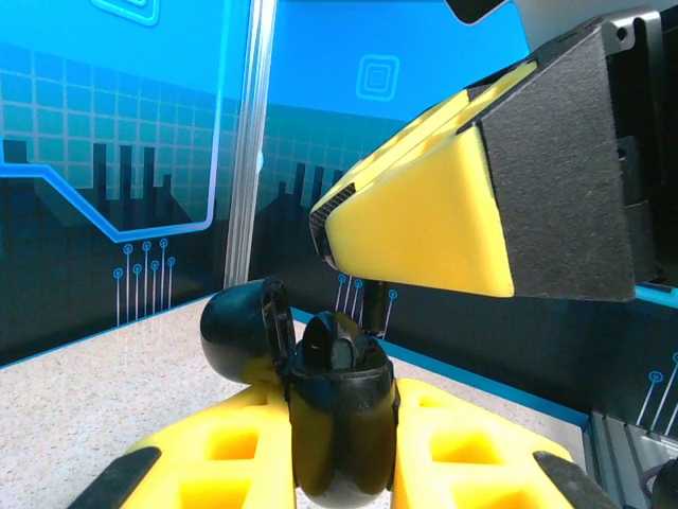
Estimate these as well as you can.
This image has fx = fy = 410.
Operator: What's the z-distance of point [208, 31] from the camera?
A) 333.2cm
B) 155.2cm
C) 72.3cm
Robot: C
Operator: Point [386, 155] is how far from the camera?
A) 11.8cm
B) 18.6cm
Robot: A
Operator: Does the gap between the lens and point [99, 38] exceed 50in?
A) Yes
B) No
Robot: B
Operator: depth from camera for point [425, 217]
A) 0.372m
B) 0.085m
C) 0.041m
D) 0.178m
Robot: B
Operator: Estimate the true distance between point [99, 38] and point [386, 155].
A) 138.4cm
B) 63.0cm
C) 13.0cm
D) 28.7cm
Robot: B
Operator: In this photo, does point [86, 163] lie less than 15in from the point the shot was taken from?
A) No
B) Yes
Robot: A
